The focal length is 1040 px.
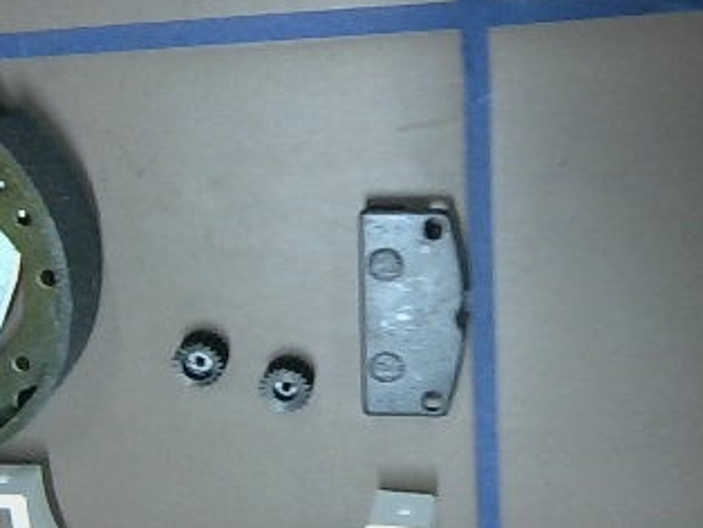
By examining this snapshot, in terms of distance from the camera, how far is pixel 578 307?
1.341 feet

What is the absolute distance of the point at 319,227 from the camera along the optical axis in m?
0.408

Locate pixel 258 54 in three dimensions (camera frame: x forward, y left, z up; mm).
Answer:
(383, 35, 78)

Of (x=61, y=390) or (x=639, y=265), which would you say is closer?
(x=639, y=265)

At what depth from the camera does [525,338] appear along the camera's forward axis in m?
0.417

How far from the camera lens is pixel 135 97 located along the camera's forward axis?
1.297 feet

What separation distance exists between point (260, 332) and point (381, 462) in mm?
78

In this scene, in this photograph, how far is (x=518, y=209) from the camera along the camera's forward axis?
1.297 ft

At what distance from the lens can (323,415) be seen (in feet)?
1.450

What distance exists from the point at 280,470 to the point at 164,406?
0.058m

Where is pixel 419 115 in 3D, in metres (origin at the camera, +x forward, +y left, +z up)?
(0.385, -0.025, 0.056)

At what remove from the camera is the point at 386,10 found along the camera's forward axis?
1.217 ft

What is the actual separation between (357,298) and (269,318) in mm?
38

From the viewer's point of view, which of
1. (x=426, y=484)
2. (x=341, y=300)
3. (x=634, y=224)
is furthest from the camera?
(x=426, y=484)

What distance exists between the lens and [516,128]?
383mm

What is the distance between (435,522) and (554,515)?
5.1cm

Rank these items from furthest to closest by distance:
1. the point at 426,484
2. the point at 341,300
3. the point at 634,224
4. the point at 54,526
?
the point at 54,526
the point at 426,484
the point at 341,300
the point at 634,224

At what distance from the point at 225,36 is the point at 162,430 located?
176 millimetres

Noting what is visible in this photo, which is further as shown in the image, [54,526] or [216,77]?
[54,526]

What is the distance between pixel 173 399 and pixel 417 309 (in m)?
0.116

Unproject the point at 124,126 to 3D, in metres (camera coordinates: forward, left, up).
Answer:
(0.401, 0.088, 0.053)

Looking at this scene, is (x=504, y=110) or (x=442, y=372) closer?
(x=504, y=110)

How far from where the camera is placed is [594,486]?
440 millimetres
